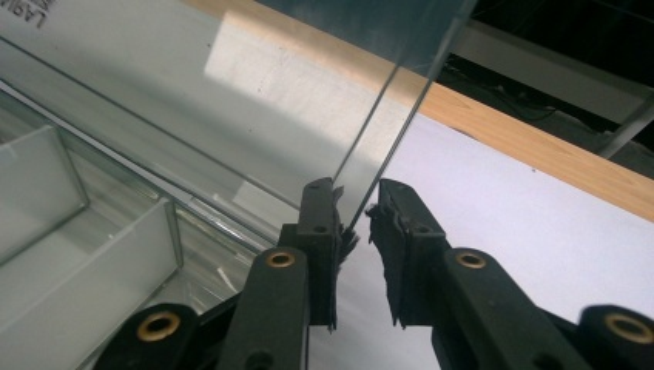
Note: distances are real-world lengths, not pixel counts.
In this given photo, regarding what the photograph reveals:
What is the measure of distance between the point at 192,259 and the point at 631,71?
1.674 m

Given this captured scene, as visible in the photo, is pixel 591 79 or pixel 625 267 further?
pixel 591 79

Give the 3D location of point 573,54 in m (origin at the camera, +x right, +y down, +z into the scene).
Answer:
(0.966, -0.511, 1.302)

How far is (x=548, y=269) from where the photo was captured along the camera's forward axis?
0.169m

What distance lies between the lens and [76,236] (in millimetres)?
128

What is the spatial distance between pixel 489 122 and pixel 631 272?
15.3cm

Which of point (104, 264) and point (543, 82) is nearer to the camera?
point (104, 264)

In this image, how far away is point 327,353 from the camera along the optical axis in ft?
0.397

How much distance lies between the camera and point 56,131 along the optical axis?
0.108 metres

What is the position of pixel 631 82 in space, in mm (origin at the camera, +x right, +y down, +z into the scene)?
(1125, -378, 1228)

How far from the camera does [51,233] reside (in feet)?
0.414

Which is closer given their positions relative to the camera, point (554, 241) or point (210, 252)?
point (210, 252)

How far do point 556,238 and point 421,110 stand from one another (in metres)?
0.141

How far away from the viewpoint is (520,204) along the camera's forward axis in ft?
0.650

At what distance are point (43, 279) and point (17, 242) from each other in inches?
0.63

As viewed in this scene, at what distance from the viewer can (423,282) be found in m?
0.075

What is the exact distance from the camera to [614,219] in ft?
0.682
